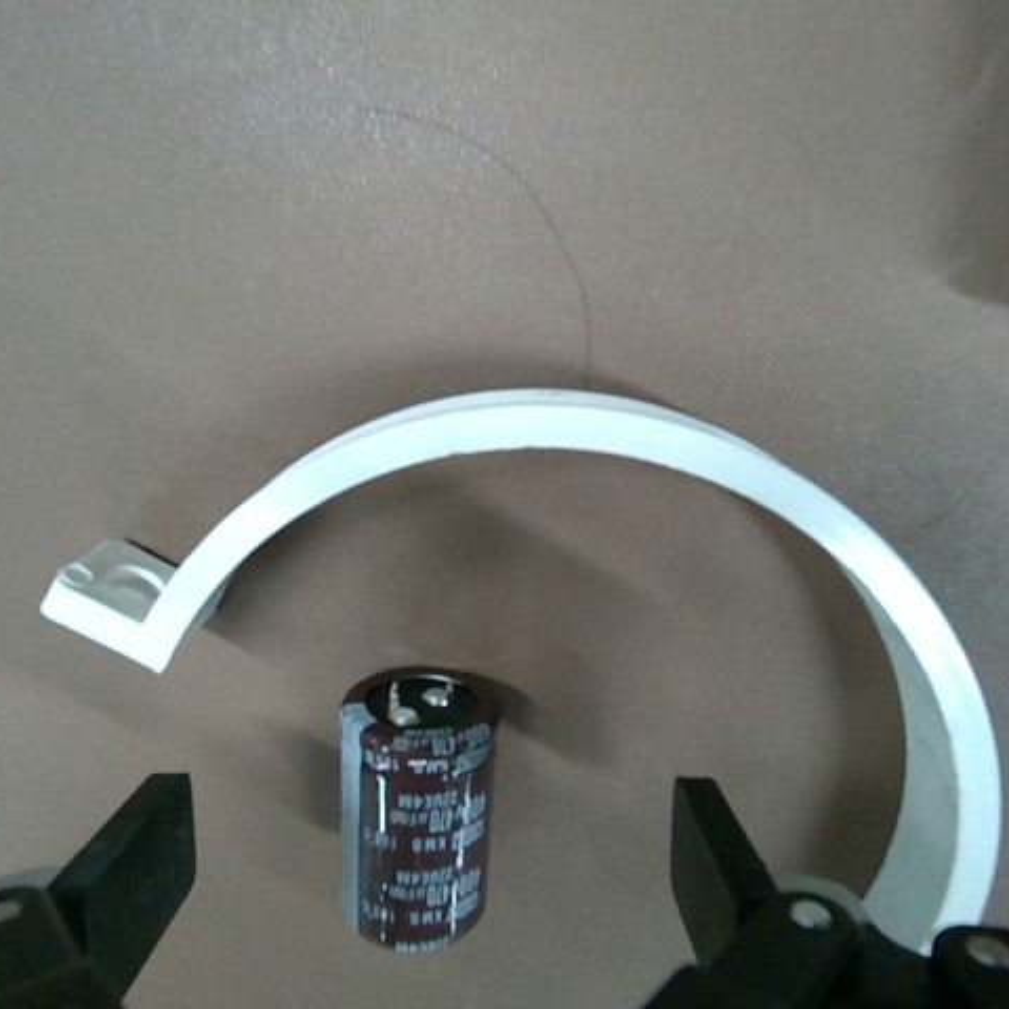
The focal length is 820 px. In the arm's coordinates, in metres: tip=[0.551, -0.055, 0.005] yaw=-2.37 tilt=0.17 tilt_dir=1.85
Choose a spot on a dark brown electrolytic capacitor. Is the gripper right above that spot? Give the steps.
Dark brown electrolytic capacitor: at (421, 812)
Going straight down, the gripper lands at: (432, 821)
Gap right in the image ~ 0.001 m
Gap up in the image ~ 0.012 m
Image right, in the arm's axes = (cos(yaw), sin(yaw)) = (cos(-2.37), sin(-2.37)) = (-0.717, -0.697)
Image up, in the arm's axes = (-sin(yaw), cos(yaw)) = (0.697, -0.717)
Move = gap right * image right + gap up * image up = 0.001 * (-0.717, -0.697) + 0.012 * (0.697, -0.717) = (0.008, -0.009) m
Goal = tip + move = (0.551, -0.055) + (0.008, -0.009) = (0.559, -0.064) m
Length of the move = sqrt(0.008**2 + (-0.009)**2) = 0.012 m
Lined up (within 0.02 m)? 0.012 < 0.02, so yes
